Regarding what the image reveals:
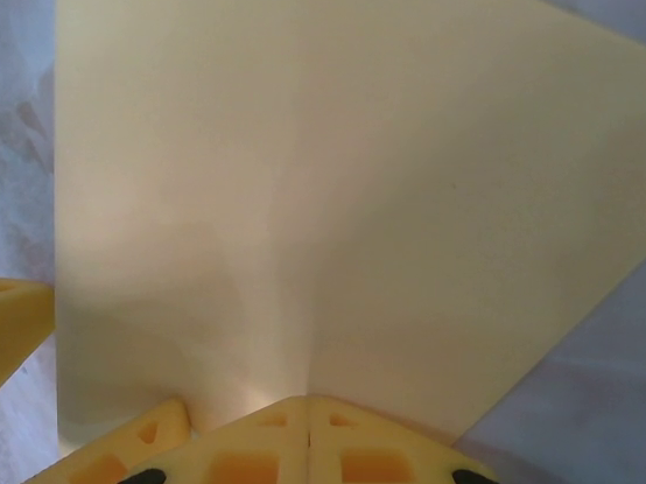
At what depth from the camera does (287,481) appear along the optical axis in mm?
61

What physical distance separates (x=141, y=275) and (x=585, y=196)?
0.307 ft

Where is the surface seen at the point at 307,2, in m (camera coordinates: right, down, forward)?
(-0.002, -0.034, 0.066)

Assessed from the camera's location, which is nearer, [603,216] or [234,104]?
[603,216]

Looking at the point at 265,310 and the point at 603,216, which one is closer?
the point at 603,216

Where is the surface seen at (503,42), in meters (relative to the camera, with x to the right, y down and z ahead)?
(0.021, -0.023, 0.054)

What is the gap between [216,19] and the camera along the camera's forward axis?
75mm

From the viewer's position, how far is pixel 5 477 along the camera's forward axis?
10.23 inches

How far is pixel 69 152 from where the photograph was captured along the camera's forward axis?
0.112m

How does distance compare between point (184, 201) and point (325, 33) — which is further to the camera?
point (184, 201)

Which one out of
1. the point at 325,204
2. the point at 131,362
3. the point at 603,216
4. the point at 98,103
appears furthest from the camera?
the point at 131,362

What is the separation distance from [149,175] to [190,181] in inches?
0.50

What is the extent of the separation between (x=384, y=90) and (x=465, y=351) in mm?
40

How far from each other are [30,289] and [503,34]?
5.39 inches

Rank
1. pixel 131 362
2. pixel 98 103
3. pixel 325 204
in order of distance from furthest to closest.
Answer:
pixel 131 362 > pixel 98 103 > pixel 325 204

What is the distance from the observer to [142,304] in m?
0.113

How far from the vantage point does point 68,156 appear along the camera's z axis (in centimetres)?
11.3

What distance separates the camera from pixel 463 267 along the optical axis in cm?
6.5

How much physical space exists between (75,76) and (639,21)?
105mm

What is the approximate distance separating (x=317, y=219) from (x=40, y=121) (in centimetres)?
8.9

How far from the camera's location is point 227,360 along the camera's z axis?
0.100 meters

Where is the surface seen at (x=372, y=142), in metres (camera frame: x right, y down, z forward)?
(0.007, -0.014, 0.067)

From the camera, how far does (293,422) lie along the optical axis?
0.254 ft
